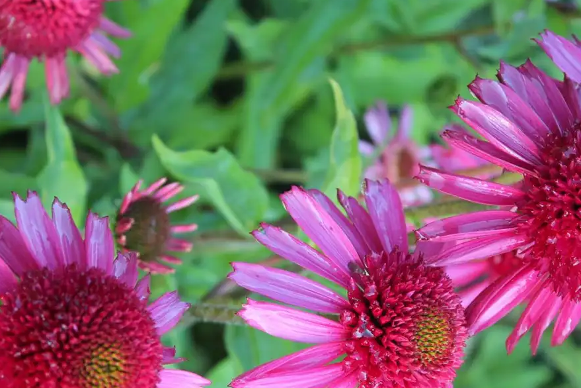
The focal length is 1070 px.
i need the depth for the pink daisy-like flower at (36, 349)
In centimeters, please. approx. 25.8cm
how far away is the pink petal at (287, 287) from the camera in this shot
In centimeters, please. approx. 27.6cm
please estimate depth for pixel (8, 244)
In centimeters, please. approx. 26.7cm
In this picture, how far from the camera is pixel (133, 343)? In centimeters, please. approx. 26.3cm
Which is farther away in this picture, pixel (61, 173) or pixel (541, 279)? pixel (61, 173)
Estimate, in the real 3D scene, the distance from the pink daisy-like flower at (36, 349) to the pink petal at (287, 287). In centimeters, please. approx. 6.5cm
